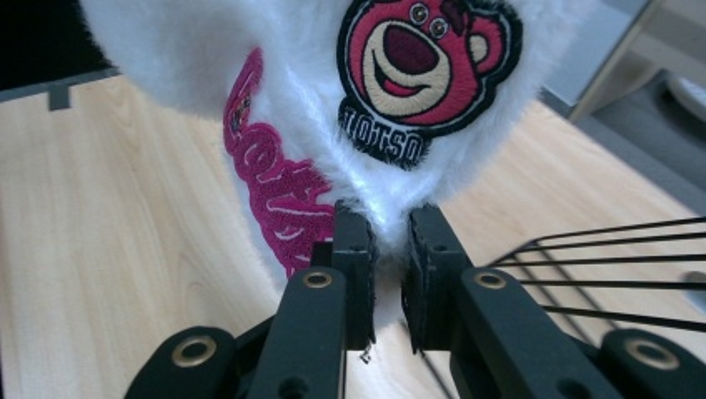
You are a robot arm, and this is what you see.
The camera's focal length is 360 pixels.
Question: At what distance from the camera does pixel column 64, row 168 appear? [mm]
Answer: 349 millimeters

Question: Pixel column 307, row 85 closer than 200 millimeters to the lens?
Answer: yes

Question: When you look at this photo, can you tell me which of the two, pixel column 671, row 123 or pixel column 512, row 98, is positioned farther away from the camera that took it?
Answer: pixel column 671, row 123

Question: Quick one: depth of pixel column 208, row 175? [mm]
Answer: 357 millimeters

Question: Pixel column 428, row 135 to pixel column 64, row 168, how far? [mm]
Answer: 395 millimeters

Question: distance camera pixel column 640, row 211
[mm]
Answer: 377 millimeters

